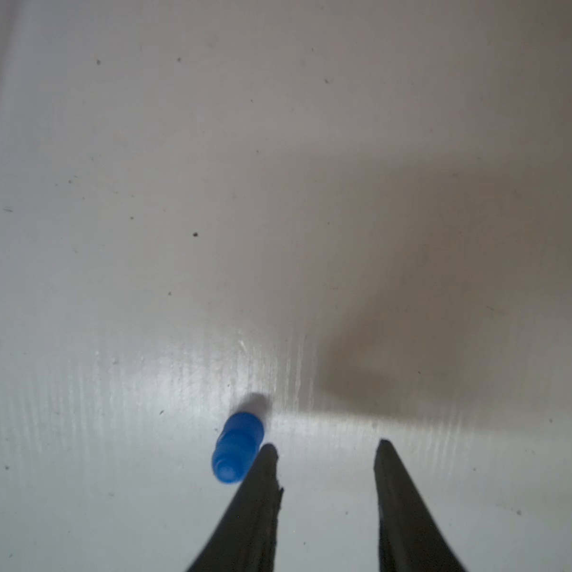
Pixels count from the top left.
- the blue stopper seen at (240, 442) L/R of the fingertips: left
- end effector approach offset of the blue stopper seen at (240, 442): 0.5 in
